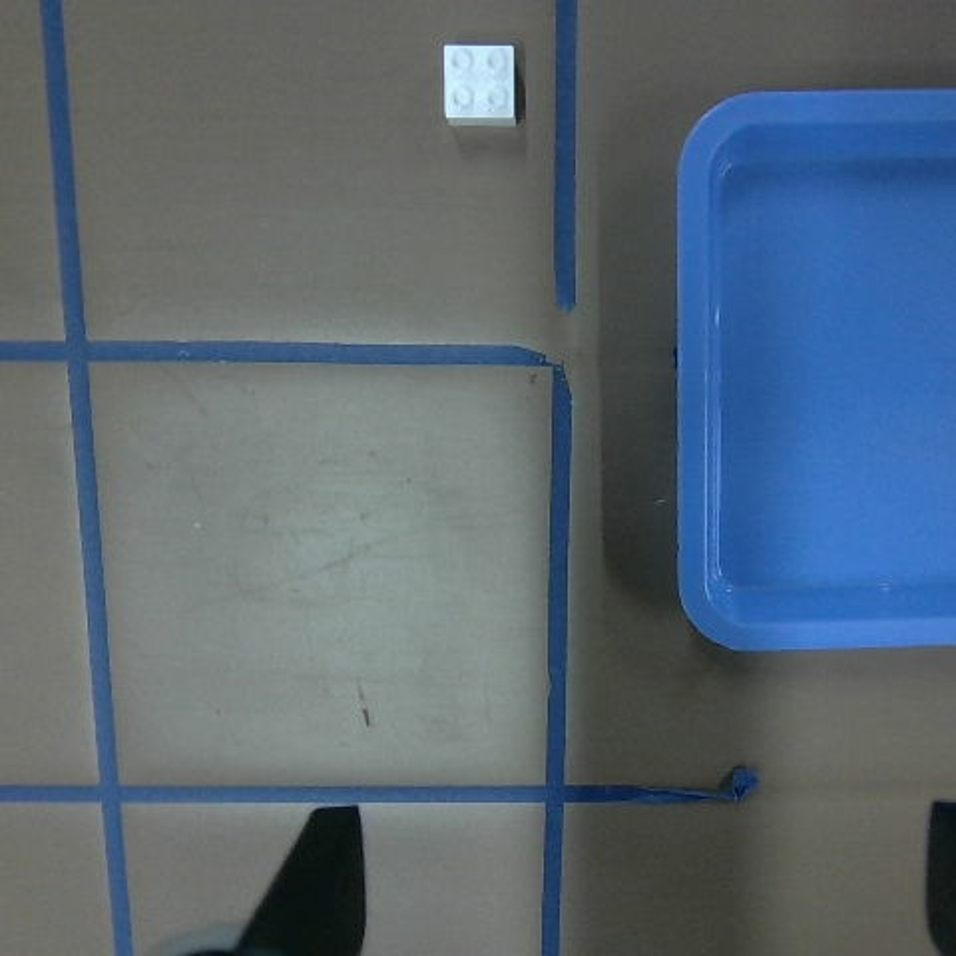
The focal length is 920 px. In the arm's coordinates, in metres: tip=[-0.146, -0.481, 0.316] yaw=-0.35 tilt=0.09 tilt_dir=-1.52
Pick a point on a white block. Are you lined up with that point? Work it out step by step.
White block: at (478, 70)
Going straight down, the gripper lands at: (581, 477)
Gap right in the picture ~ -0.047 m
Gap up in the picture ~ 0.196 m
Picture right, in the arm's axes = (cos(yaw), sin(yaw)) = (cos(-0.35), sin(-0.35)) = (0.939, -0.343)
Picture up, in the arm's axes = (-sin(yaw), cos(yaw)) = (0.343, 0.939)
Move = gap right * picture right + gap up * picture up = -0.047 * (0.939, -0.343) + 0.196 * (0.343, 0.939) = (0.023, 0.200) m
Target = tip + move = (-0.146, -0.481) + (0.023, 0.200) = (-0.123, -0.281) m
Distance to move = sqrt(0.023**2 + 0.200**2) = 0.201 m
Lined up (within 0.02 m)? 0.201 >= 0.02, so no
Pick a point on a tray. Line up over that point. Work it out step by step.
Tray: at (947, 287)
Going straight down, the gripper lands at: (581, 477)
Gap right in the picture ~ 0.186 m
Gap up in the picture ~ 0.095 m
Picture right, in the arm's axes = (cos(yaw), sin(yaw)) = (cos(-0.35), sin(-0.35)) = (0.939, -0.343)
Picture up, in the arm's axes = (-sin(yaw), cos(yaw)) = (0.343, 0.939)
Move = gap right * picture right + gap up * picture up = 0.186 * (0.939, -0.343) + 0.095 * (0.343, 0.939) = (0.207, 0.025) m
Target = tip + move = (-0.146, -0.481) + (0.207, 0.025) = (0.061, -0.456) m
Distance to move = sqrt(0.207**2 + 0.025**2) = 0.209 m
Lined up already (within 0.02 m)? 0.209 >= 0.02, so no
